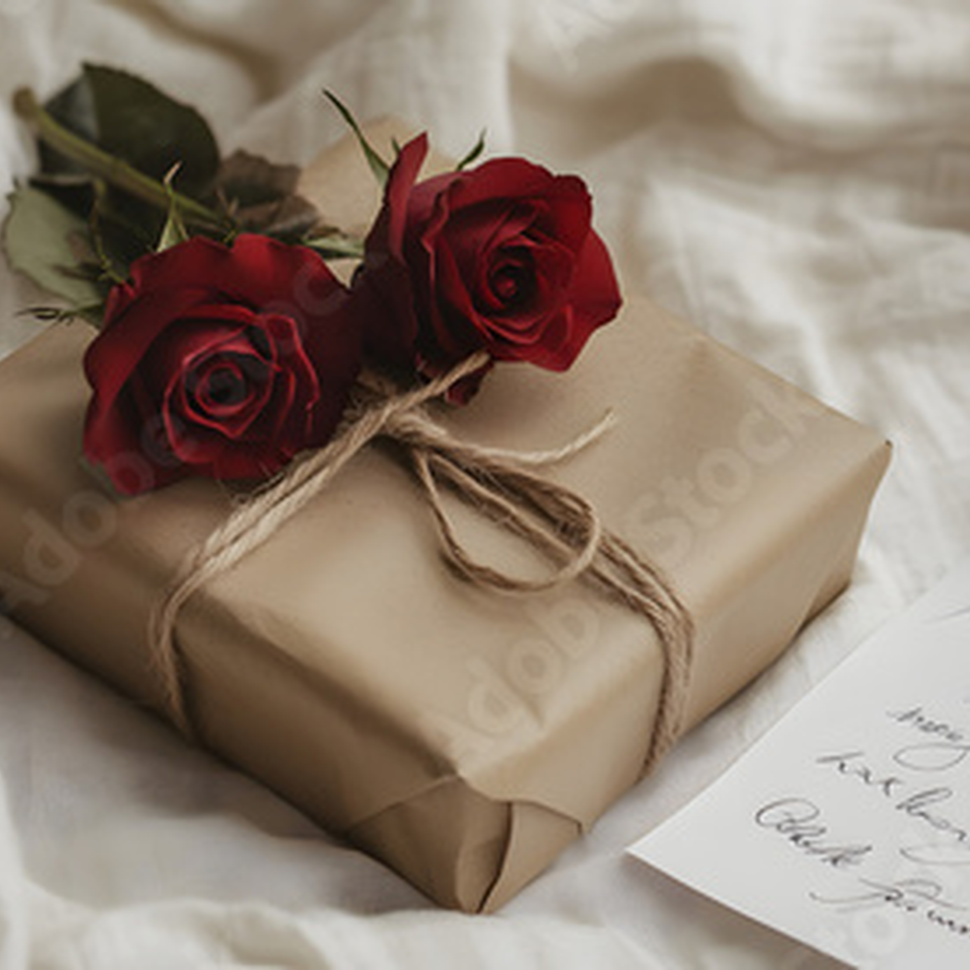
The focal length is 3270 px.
distance camera to the green leaf at pixel (138, 127) = 853 mm.
farther-by point (456, 96) vs the brown kraft paper wrapping at pixel (383, 604) = 161 mm.
camera-nearest of the red rose at pixel (218, 362) and the rose stem at pixel (110, 166) = The red rose.
spatial distance the brown kraft paper wrapping at pixel (383, 604) to the rose stem at pixel (110, 166) = 191 mm.
point (250, 705) distance from lens = 712 mm.
